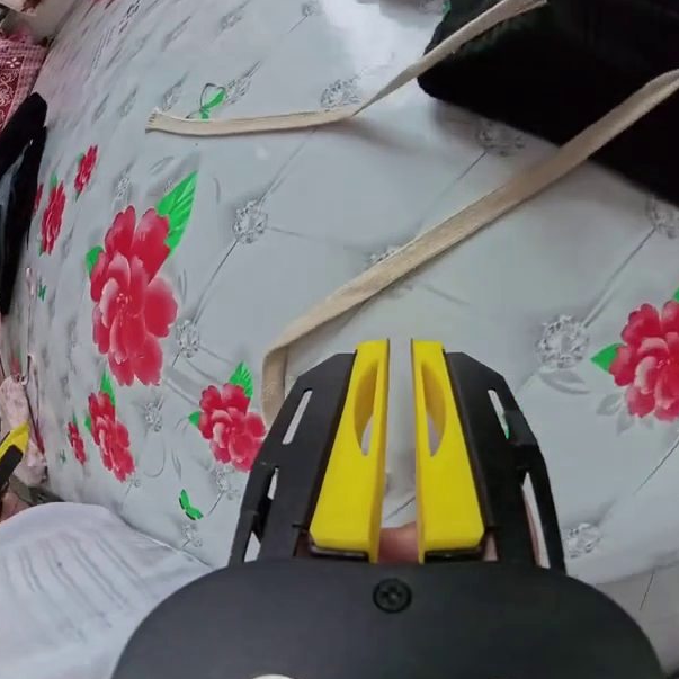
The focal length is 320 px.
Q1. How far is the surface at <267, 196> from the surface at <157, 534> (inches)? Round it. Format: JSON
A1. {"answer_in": 18}

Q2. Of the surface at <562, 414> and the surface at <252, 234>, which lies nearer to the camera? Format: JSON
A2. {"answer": "surface at <562, 414>"}

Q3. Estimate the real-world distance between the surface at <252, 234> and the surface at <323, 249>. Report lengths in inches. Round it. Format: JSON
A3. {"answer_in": 3}

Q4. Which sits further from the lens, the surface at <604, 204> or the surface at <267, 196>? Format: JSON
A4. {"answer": "surface at <267, 196>"}

